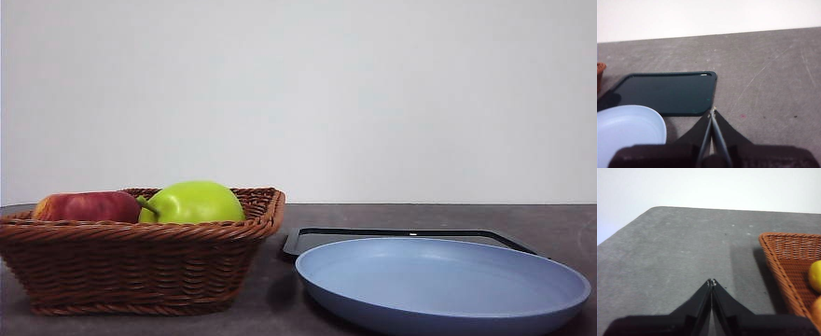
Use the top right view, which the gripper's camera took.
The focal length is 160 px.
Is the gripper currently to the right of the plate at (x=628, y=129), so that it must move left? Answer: Yes
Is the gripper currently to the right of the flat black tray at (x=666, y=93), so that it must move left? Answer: Yes
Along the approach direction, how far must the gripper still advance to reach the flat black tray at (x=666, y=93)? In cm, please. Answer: 23.1
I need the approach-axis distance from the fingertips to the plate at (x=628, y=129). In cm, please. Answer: 13.7
